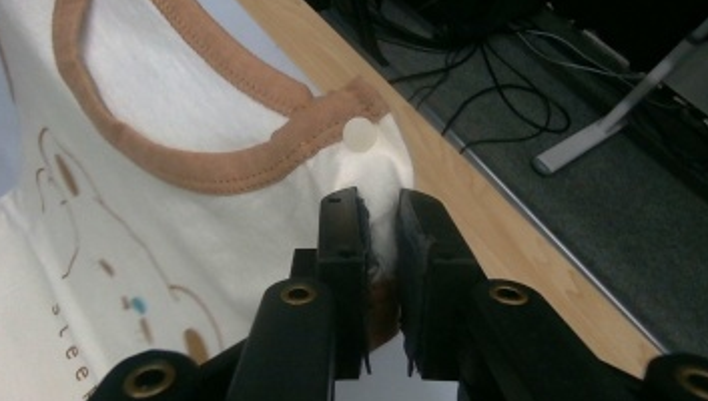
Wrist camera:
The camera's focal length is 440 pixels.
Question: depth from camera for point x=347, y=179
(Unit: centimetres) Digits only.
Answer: 10.4

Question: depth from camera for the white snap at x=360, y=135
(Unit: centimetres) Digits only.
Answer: 10.4

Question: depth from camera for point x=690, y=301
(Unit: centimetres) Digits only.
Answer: 122.8

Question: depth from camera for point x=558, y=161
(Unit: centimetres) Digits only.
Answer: 136.7

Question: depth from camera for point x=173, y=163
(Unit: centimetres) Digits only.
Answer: 12.8

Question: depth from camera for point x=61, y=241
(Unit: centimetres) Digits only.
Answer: 25.5

